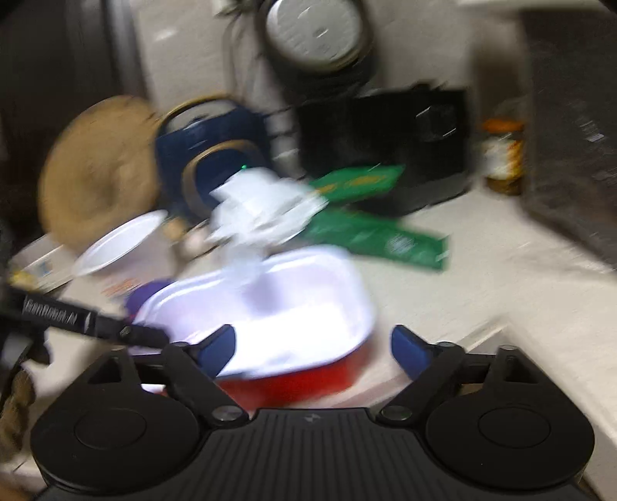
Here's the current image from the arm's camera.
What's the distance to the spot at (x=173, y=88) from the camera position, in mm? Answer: 499 millimeters
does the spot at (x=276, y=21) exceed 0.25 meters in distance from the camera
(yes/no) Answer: yes
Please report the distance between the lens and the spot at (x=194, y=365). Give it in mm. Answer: 75 millimeters
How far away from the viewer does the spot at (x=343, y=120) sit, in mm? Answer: 320 millimeters
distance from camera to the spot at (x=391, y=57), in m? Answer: 0.54 meters
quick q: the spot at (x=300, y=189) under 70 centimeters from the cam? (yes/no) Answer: yes
